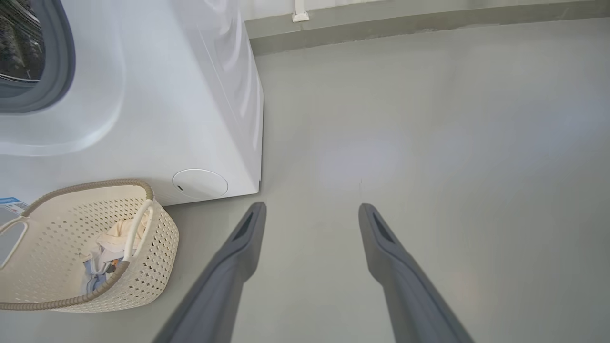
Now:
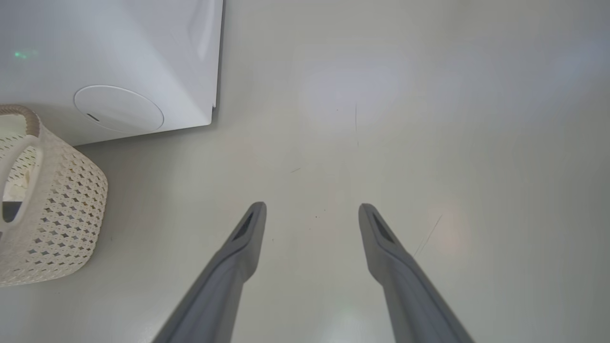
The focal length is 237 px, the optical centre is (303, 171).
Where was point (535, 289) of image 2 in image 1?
[509, 317]
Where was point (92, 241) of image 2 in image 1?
[167, 277]
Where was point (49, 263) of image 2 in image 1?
[142, 290]
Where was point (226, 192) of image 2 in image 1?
[267, 242]
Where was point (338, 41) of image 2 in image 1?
[347, 132]
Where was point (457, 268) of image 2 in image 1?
[445, 300]
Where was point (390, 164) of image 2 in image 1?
[389, 221]
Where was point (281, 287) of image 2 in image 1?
[311, 315]
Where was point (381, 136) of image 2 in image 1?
[381, 201]
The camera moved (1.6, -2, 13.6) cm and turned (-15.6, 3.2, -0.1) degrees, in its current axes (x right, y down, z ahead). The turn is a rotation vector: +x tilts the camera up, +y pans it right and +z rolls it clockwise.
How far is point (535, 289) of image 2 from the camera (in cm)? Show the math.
Same point in image 1: (509, 317)
Lens distortion: too large to triangulate
Depth by eye ≈ 25.6 cm
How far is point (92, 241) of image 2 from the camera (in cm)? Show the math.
Same point in image 1: (167, 277)
Lens distortion: too large to triangulate
Depth by eye ≈ 31.9 cm
